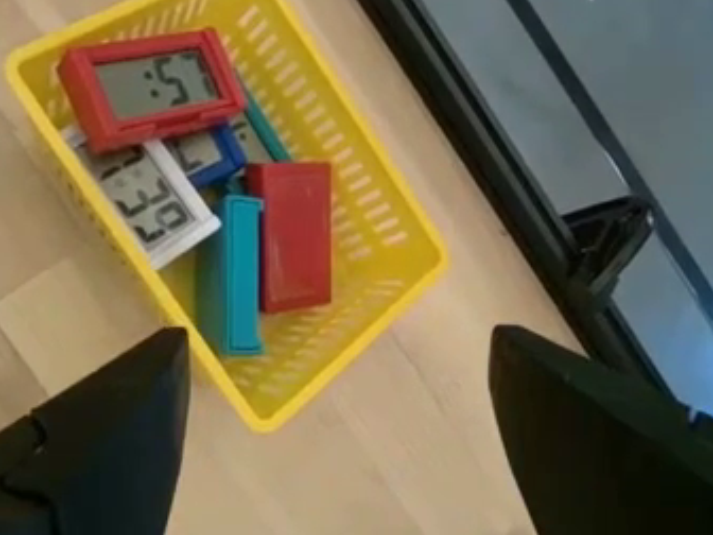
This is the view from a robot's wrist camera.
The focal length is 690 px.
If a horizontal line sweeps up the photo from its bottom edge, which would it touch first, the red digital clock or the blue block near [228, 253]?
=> the blue block
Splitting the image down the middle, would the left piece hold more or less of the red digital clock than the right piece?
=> more
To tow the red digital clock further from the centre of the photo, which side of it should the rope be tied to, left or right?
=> left
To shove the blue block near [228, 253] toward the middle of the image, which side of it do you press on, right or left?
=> left
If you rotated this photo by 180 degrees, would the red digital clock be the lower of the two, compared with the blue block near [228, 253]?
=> yes
